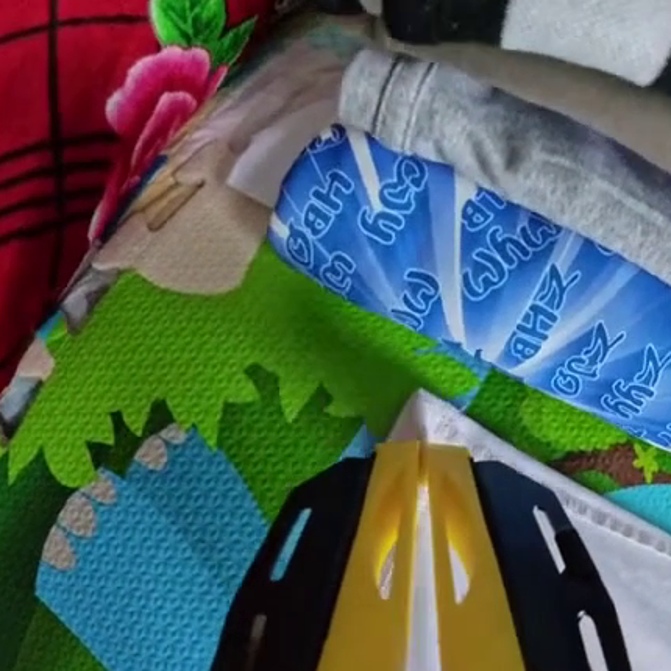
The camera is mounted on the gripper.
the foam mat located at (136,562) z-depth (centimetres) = 25
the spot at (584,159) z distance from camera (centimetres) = 20
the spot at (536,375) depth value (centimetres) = 24
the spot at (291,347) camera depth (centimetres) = 30
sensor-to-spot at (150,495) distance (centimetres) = 27
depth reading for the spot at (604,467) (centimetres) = 26
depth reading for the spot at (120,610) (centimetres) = 24
